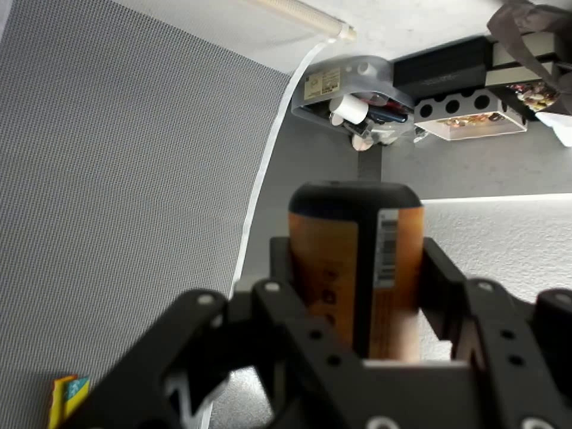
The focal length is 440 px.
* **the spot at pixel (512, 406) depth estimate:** 3.0 inches.
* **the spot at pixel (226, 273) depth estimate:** 20.4 inches.
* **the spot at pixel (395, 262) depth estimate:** 5.5 inches.
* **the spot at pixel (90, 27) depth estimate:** 16.7 inches.
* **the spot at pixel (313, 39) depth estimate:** 19.2 inches.
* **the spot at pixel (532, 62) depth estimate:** 16.1 inches.
